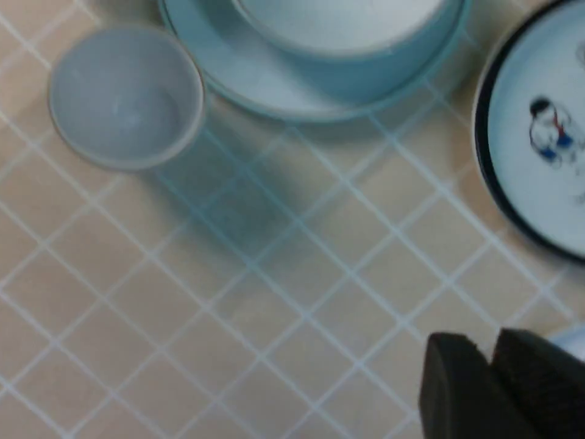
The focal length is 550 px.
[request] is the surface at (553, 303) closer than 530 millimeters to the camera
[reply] Yes
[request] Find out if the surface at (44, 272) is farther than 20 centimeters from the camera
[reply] Yes
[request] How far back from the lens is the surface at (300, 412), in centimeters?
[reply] 34.4 centimeters
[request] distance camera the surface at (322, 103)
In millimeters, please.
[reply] 321 millimeters
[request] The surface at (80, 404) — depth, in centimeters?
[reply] 33.0 centimeters
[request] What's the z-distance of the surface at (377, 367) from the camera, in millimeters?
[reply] 348 millimeters
